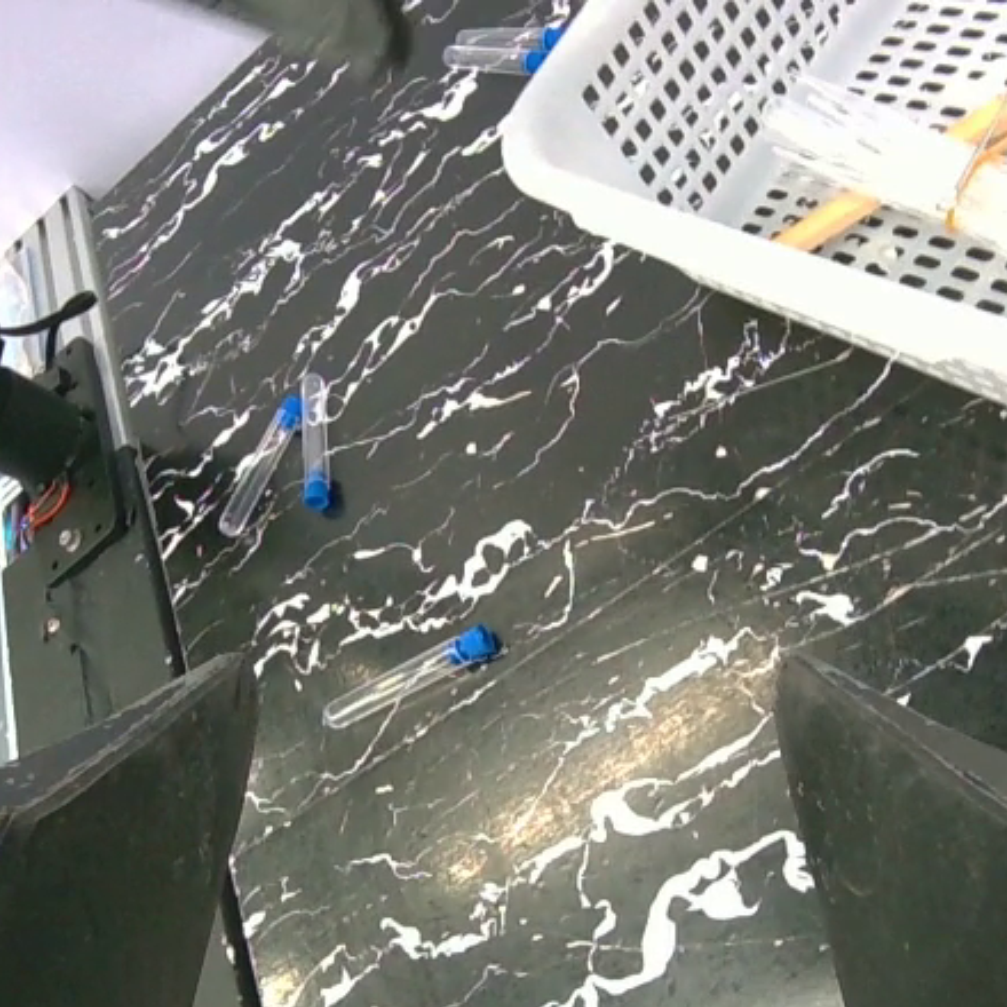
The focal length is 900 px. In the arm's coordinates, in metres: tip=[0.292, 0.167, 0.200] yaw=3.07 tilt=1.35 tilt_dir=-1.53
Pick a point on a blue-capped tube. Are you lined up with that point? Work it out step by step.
Blue-capped tube: pixel (477, 646)
Going straight down, the gripper lands at: (779, 834)
Offset right in the picture: about -0.113 m
Offset up in the picture: about 0.085 m
Picture right, in the arm's axes = (cos(yaw), sin(yaw)) = (cos(3.07), sin(3.07)) = (-0.997, 0.072)
Picture up, in the arm's axes = (-sin(yaw), cos(yaw)) = (-0.072, -0.997)
Move = offset right * picture right + offset up * picture up = -0.113 * (-0.997, 0.072) + 0.085 * (-0.072, -0.997) = (0.107, -0.093) m
New position = tip + move = (0.292, 0.167) + (0.107, -0.093) = (0.399, 0.074) m
Distance to move = sqrt(0.107^2 + (-0.093)^2) = 0.142 m
Lined up (within 0.02 m)? 0.142 >= 0.02, so no
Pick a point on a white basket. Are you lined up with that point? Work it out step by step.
White basket: pixel (635, 127)
Going straight down, the gripper lands at: (779, 834)
Offset right in the picture: about -0.004 m
Offset up in the picture: about 0.267 m
Picture right, in the arm's axes = (cos(yaw), sin(yaw)) = (cos(3.07), sin(3.07)) = (-0.997, 0.072)
Picture up, in the arm's axes = (-sin(yaw), cos(yaw)) = (-0.072, -0.997)
Move = offset right * picture right + offset up * picture up = -0.004 * (-0.997, 0.072) + 0.267 * (-0.072, -0.997) = (-0.015, -0.266) m
New position = tip + move = (0.292, 0.167) + (-0.015, -0.266) = (0.277, -0.099) m
Distance to move = sqrt((-0.015)^2 + (-0.266)^2) = 0.266 m
Lined up (within 0.02 m)? 0.266 >= 0.02, so no
